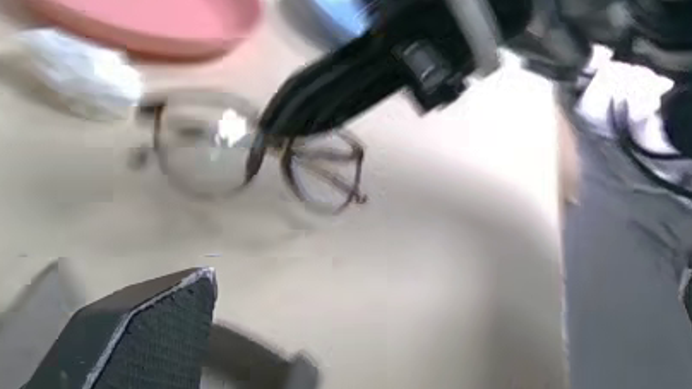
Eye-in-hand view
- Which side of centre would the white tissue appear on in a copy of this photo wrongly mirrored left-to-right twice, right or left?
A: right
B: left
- B
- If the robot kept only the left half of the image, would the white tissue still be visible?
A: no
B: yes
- B
